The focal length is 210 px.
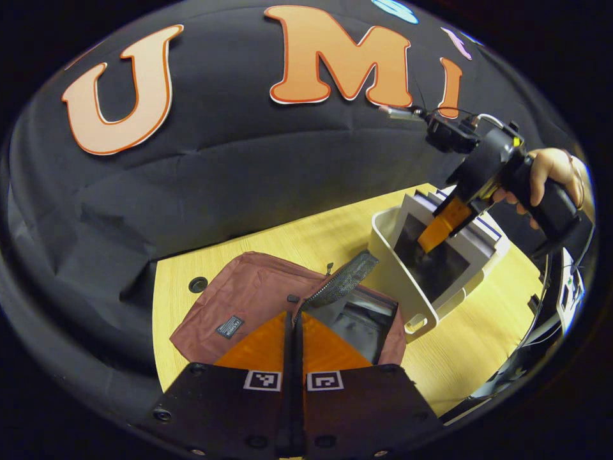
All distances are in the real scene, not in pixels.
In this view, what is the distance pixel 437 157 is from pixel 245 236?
0.829m

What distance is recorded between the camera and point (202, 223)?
47.9 centimetres

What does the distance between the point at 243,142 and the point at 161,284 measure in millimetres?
473

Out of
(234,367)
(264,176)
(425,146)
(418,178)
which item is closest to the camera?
(234,367)

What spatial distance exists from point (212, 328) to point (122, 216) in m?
0.369

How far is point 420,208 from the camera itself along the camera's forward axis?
0.286 meters

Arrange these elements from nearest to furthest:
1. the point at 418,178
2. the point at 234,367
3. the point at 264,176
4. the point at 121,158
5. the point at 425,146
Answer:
the point at 234,367 < the point at 121,158 < the point at 264,176 < the point at 425,146 < the point at 418,178

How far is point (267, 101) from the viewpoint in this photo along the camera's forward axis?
0.314 metres

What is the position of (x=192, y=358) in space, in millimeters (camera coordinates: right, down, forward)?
(-191, 255, 245)

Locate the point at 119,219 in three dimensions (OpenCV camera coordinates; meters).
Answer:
(-0.449, -0.033, 0.340)

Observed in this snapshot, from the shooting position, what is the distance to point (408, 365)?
11.21 inches

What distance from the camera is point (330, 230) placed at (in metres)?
0.609

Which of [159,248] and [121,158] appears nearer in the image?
[121,158]

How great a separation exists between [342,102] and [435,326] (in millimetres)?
519

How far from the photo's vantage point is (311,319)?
0.128 meters

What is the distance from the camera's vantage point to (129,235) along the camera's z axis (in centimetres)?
38.5

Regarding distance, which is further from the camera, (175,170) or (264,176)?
(264,176)

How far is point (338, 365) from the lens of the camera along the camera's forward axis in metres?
0.075

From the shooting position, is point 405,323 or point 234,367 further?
point 405,323

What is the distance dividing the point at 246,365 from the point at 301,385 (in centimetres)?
2.9

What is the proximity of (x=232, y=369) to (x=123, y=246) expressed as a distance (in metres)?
0.569

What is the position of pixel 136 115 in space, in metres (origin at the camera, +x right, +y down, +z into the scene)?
(-0.291, -0.237, 0.209)

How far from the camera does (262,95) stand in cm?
29.8
